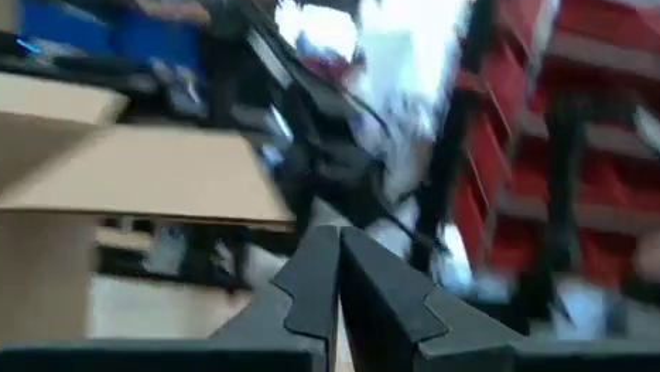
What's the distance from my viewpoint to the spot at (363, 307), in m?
0.082 m.

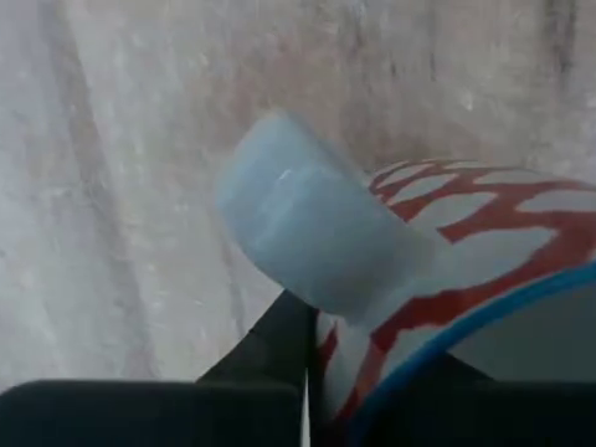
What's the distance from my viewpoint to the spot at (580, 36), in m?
0.136 m.

